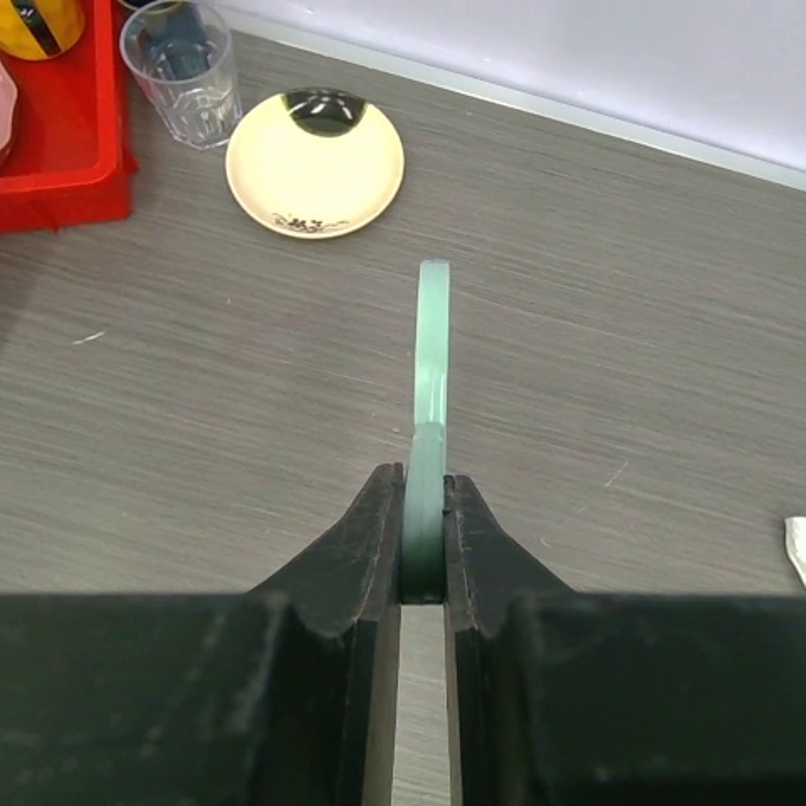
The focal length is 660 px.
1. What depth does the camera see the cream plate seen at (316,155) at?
about 57.7 centimeters
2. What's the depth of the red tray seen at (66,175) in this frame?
about 47.2 centimeters
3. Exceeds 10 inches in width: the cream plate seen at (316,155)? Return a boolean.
false
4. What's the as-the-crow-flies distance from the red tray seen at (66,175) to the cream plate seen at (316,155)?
about 20.1 centimeters
